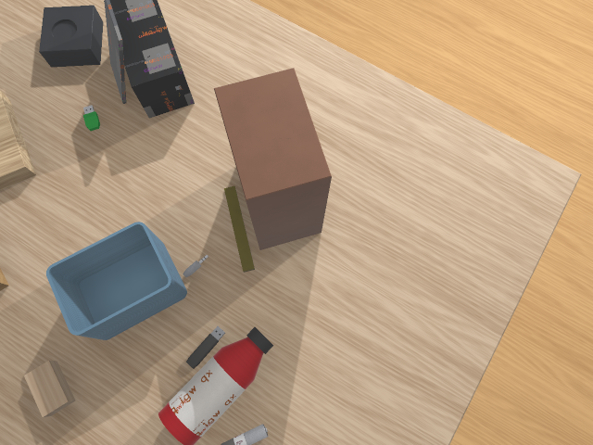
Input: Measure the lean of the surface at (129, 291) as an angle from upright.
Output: Approximately 90 degrees
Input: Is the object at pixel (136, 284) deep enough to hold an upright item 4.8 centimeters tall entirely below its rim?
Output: Yes
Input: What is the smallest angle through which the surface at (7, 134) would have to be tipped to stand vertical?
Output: Approximately 89 degrees
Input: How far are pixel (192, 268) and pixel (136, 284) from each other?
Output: Approximately 7.0 centimeters
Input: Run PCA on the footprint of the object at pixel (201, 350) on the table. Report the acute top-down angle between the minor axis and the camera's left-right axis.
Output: Approximately 40 degrees
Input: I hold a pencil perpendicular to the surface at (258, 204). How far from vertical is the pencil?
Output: Approximately 90 degrees
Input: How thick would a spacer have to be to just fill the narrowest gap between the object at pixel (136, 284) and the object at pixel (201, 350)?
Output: Approximately 5.4 centimeters
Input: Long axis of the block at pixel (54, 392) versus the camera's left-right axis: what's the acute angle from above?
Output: Approximately 57 degrees
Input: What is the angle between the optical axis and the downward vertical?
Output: Approximately 17 degrees
